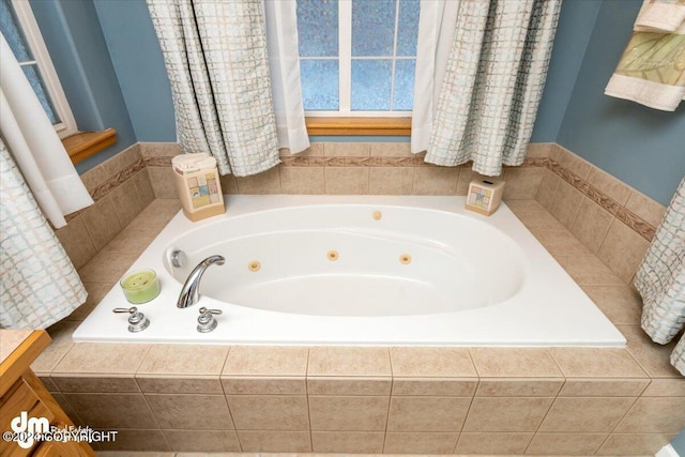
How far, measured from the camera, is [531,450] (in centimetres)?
114

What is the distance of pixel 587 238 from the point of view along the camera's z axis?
58.5 inches

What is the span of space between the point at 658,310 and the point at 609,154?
72 cm

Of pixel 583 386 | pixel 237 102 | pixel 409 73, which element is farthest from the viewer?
pixel 409 73

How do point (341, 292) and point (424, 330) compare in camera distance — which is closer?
point (424, 330)

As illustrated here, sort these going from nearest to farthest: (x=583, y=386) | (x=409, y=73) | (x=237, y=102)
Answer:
(x=583, y=386)
(x=237, y=102)
(x=409, y=73)

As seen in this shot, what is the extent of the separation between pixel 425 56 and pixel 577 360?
128cm

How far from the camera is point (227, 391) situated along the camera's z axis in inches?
37.9

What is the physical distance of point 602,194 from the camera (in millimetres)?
1409

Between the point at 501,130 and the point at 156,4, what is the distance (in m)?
1.47

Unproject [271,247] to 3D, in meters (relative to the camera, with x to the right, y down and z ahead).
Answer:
(-0.38, 0.10, 1.78)

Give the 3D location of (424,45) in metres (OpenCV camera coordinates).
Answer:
(0.35, -0.79, 1.43)

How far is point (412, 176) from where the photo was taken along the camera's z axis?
1806 mm

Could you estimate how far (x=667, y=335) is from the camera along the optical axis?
94 centimetres

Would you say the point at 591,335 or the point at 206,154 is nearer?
the point at 591,335

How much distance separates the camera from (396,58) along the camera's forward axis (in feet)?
5.32

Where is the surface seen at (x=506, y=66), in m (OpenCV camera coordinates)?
(0.65, -0.64, 1.33)

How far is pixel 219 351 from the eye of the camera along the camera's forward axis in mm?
1003

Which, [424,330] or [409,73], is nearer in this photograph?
[424,330]

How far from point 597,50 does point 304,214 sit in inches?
59.8

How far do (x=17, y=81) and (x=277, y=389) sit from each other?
1.07 metres

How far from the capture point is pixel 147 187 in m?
1.81

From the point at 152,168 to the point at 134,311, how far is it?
1.04m
